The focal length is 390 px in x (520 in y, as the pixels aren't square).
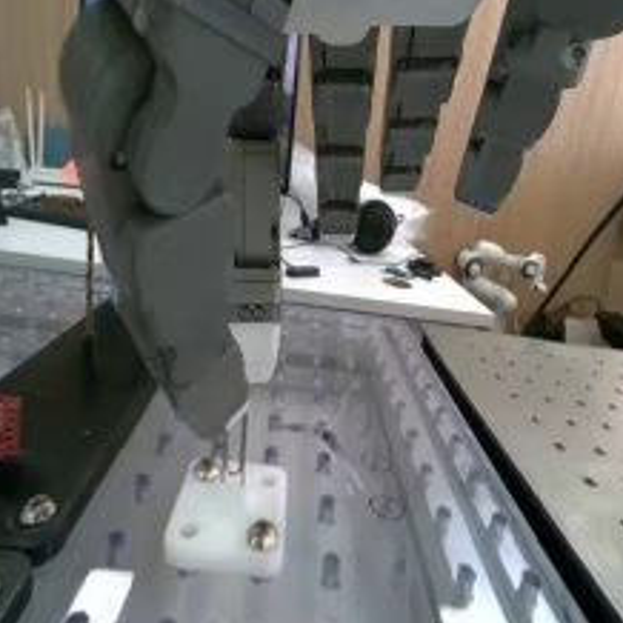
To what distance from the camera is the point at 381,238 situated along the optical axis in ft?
3.052

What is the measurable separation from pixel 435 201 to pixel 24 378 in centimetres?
265.9

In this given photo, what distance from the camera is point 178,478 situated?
16.2 cm

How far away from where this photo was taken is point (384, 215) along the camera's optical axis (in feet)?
3.026

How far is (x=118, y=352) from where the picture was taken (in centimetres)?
22.7

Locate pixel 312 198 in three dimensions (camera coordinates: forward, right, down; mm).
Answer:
(1015, 4, -220)

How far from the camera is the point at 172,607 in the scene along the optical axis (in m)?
0.117

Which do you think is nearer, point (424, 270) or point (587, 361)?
point (587, 361)

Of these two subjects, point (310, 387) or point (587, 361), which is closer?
point (310, 387)

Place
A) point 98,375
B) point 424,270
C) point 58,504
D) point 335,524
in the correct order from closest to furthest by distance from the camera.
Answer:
point 58,504 < point 335,524 < point 98,375 < point 424,270

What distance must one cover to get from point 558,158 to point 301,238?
2474 millimetres

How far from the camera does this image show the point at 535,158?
262.6 cm

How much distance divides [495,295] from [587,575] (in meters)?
2.572

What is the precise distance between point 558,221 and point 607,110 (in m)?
0.621

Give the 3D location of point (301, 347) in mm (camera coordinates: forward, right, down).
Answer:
(292, -7, 20)

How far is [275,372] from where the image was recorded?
252mm

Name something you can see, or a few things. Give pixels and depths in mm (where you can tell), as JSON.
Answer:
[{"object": "white block", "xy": [227, 547], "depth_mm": 129}, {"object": "red label", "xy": [7, 424], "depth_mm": 139}, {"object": "paper clip", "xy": [244, 447]}, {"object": "clear container", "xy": [378, 398]}]

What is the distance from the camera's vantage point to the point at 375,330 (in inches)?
13.47
